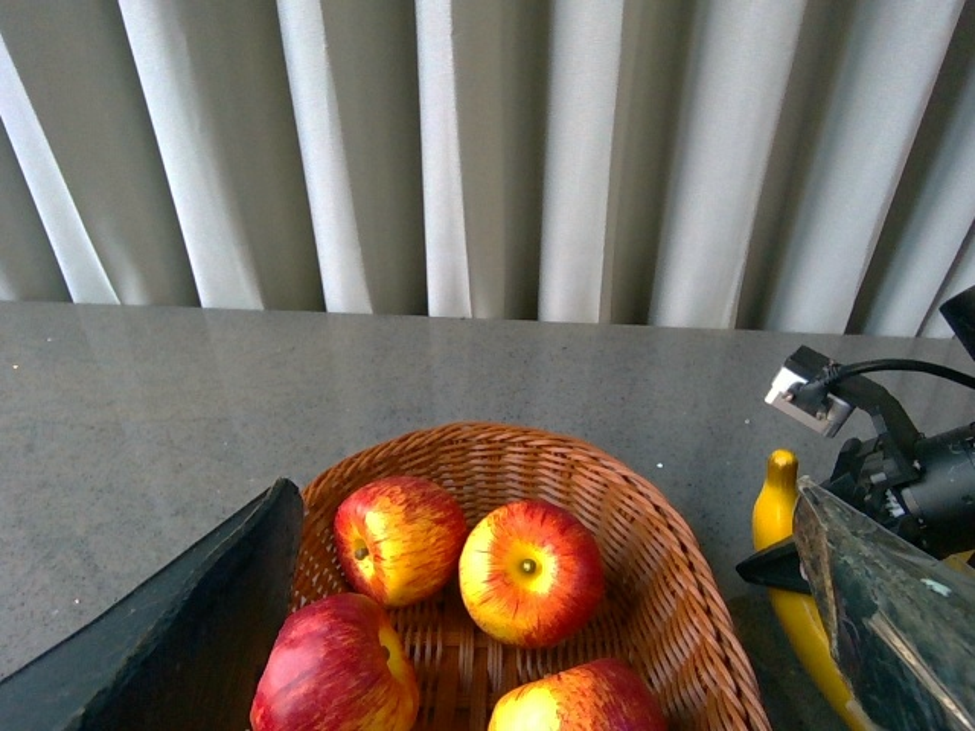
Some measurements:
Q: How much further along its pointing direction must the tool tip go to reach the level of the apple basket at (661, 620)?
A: about 125 mm
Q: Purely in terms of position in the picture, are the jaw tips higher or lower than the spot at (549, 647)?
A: higher
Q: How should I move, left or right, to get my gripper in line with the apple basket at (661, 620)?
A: right
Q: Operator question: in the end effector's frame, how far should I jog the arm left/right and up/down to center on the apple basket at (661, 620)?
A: 80 mm right / 192 mm down
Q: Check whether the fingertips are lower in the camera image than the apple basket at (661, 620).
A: no
